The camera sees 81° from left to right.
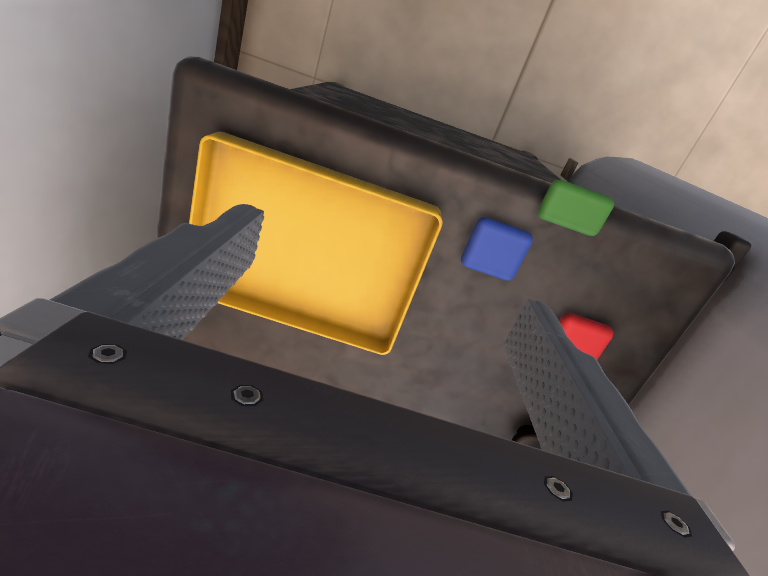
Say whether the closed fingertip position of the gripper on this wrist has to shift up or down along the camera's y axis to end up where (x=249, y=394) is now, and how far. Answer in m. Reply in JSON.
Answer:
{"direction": "down", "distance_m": 0.019}

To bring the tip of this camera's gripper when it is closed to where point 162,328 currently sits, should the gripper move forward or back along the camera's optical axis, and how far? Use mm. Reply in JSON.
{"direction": "back", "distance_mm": 77}

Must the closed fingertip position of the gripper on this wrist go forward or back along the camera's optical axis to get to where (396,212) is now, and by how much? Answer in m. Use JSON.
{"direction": "forward", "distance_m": 0.239}

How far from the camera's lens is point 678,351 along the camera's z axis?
47.6 centimetres

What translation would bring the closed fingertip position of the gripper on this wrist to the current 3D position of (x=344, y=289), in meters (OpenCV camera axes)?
(-0.043, 0.004, 0.280)

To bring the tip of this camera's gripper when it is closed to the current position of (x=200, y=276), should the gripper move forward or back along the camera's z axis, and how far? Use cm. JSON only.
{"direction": "back", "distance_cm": 6.1}

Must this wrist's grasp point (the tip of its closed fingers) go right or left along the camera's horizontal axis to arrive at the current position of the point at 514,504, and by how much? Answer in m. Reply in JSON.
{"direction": "right", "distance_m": 0.016}

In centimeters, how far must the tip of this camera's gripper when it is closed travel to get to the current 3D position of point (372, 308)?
28.9

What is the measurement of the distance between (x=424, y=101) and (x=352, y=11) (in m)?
0.247

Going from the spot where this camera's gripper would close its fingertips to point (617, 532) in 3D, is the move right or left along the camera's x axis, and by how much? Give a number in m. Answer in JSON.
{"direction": "right", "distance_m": 0.032}

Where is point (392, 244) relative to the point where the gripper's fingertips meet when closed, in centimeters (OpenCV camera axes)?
(0.6, -4.0, 25.4)

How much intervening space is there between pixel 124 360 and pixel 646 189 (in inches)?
30.37

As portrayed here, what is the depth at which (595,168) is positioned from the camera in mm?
849

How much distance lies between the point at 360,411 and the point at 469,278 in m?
0.392

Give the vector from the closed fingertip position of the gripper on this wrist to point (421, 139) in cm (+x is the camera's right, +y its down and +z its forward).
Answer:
(3.2, -13.2, 22.4)

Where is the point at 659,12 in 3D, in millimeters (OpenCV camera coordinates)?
(584, -584, 955)

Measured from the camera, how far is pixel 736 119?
1.034 m

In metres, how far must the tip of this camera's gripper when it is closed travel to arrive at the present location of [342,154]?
0.254

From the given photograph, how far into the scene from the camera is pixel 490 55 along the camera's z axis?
39.90 inches

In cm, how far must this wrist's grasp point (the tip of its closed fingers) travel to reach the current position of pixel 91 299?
11.3
